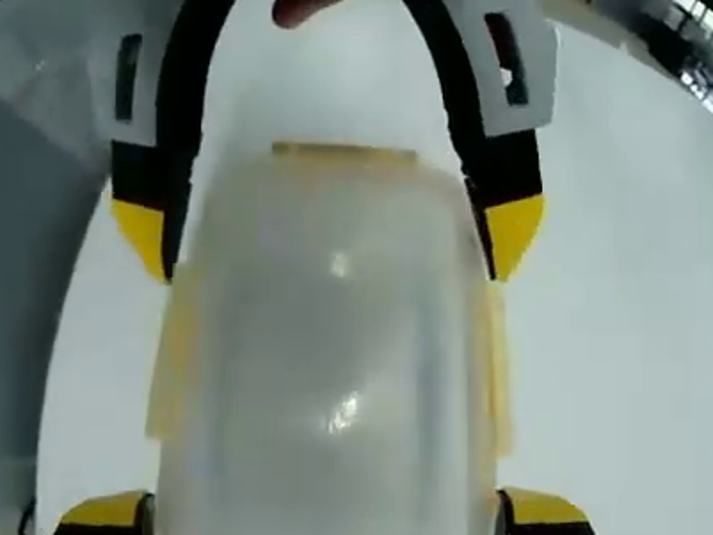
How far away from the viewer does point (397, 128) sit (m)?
0.272 metres

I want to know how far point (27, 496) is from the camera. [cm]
12.4 centimetres

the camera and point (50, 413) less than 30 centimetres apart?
Yes

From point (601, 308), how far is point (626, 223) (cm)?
10.1 centimetres

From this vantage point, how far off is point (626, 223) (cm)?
26.2 centimetres

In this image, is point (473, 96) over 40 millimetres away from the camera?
Yes

